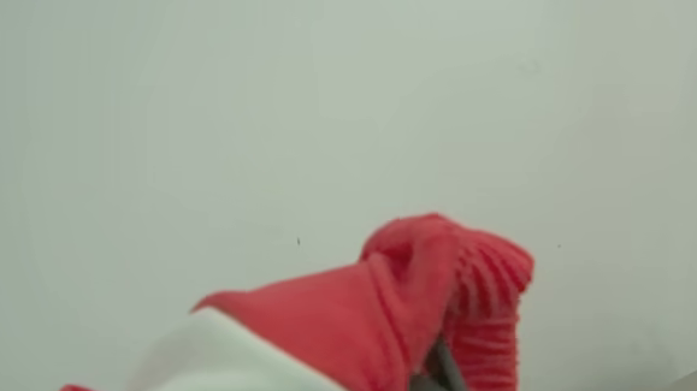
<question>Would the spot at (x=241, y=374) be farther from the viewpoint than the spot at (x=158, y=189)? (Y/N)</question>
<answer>N.</answer>
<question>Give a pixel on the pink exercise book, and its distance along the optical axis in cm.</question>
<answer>Not in the image.</answer>
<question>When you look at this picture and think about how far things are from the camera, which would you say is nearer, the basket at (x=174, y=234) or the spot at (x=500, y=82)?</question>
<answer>Not found.</answer>
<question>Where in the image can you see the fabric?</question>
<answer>(x=312, y=327)</answer>
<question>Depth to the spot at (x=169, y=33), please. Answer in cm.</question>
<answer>About 61.5 cm.</answer>
